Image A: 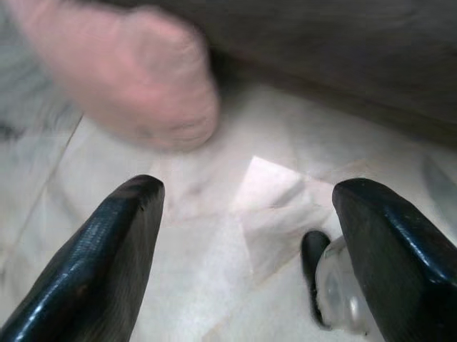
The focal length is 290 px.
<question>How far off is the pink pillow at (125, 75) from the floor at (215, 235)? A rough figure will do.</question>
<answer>Somewhere around 373 millimetres.</answer>
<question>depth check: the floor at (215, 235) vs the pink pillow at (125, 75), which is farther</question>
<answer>The floor, it's more distant.</answer>
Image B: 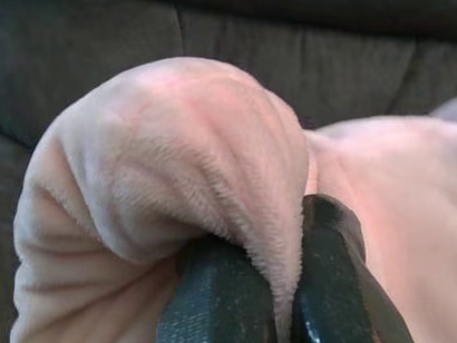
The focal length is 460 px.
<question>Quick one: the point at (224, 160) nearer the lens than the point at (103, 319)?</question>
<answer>yep</answer>
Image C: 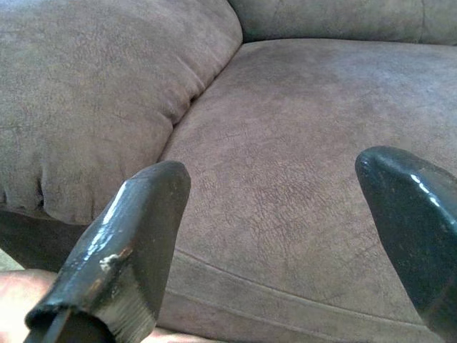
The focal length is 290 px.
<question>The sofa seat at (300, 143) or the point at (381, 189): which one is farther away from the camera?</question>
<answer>It would be the sofa seat at (300, 143).</answer>
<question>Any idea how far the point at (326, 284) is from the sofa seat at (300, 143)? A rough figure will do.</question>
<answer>Close to 130 millimetres.</answer>
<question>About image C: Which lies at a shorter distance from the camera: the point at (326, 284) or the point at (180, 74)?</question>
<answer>I'd say the point at (326, 284).</answer>
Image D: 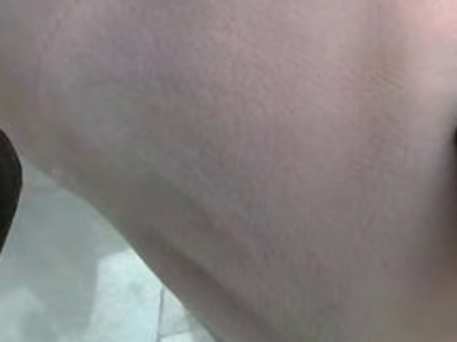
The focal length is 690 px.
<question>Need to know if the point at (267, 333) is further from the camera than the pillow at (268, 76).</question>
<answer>yep</answer>
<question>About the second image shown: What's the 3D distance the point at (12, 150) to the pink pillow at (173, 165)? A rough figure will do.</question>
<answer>Approximately 557 millimetres.</answer>
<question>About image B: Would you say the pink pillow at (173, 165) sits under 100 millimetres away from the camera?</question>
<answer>yep</answer>
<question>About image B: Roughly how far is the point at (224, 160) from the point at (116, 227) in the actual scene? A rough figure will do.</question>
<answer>About 24 millimetres.</answer>
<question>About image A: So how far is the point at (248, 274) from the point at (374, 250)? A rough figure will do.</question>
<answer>About 581 millimetres.</answer>
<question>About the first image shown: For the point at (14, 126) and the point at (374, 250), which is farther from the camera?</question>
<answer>The point at (14, 126) is the more distant one.</answer>
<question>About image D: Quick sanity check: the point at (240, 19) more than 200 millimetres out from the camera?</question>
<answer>nope</answer>
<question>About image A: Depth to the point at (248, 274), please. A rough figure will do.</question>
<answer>Looks like 618 millimetres.</answer>
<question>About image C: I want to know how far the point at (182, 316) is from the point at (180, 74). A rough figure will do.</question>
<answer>Roughly 261 millimetres in a straight line.</answer>
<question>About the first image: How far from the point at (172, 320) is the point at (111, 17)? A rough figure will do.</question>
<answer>Looks like 578 millimetres.</answer>
